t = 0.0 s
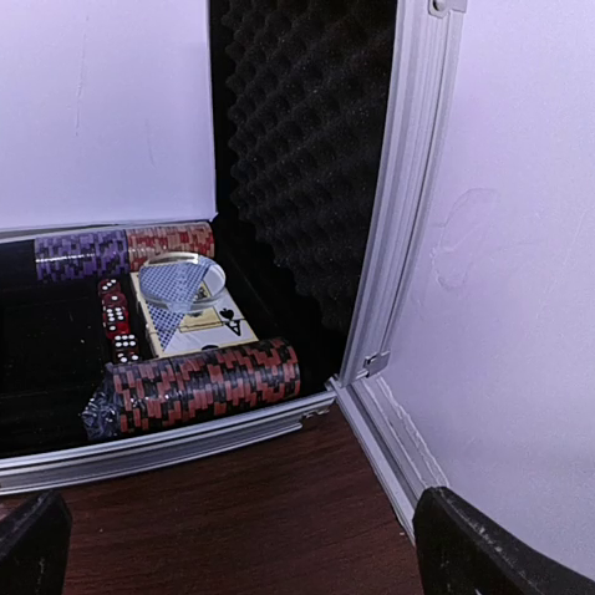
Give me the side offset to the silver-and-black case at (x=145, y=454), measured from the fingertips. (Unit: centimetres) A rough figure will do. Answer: 5 centimeters to the left
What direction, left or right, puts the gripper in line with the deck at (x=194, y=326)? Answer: left
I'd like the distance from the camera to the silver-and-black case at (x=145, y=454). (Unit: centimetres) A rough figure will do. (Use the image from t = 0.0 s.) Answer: 19 centimeters
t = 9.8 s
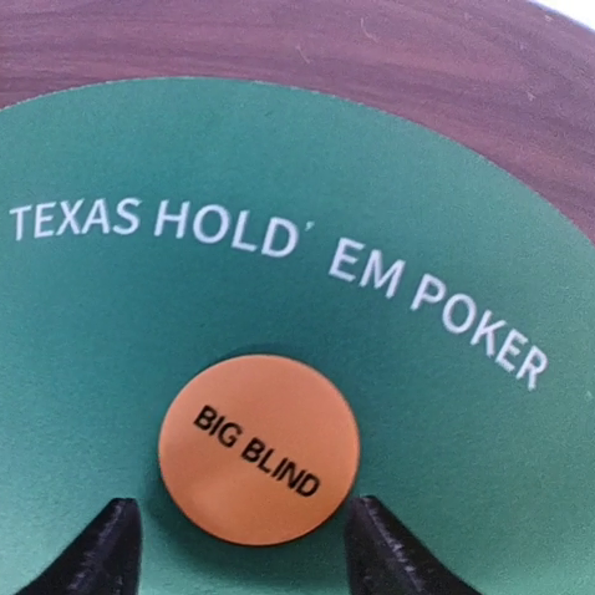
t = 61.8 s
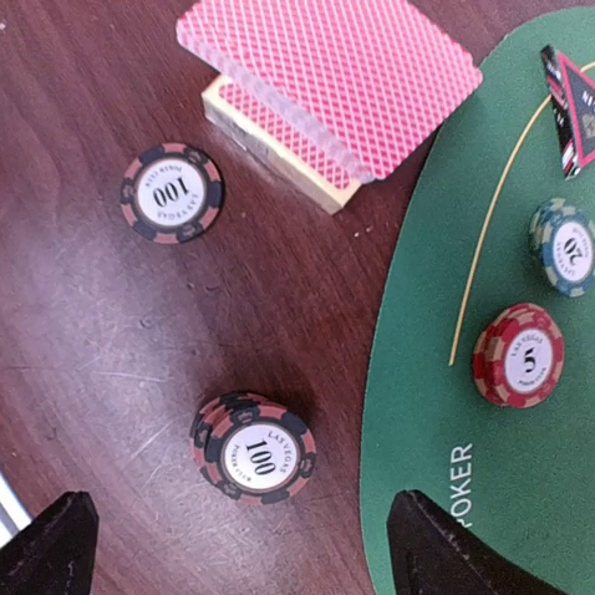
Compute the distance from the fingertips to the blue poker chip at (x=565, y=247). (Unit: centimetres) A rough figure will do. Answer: 17 centimeters
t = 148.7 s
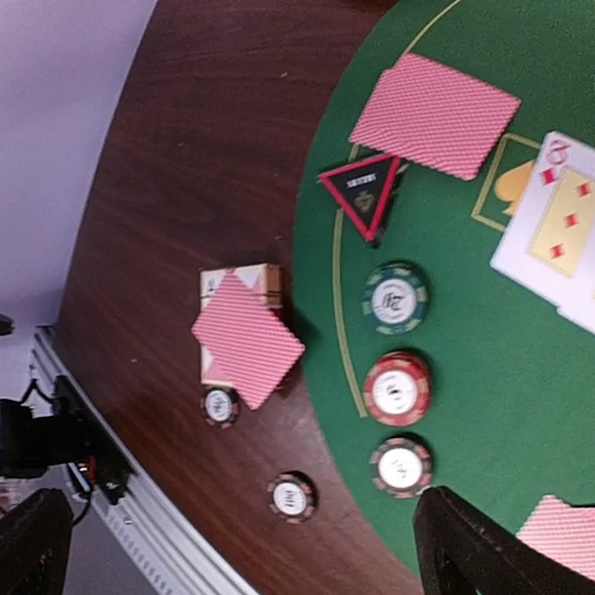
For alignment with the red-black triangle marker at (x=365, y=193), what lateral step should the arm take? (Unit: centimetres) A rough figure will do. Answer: 8 centimeters to the right
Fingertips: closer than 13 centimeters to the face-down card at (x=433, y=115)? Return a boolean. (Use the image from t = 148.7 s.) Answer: false
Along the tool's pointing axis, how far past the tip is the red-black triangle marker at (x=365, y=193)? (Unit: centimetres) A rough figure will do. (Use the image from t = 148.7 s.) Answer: 20 centimeters
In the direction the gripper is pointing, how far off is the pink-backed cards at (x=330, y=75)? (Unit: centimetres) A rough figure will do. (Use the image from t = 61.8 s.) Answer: 8 centimeters
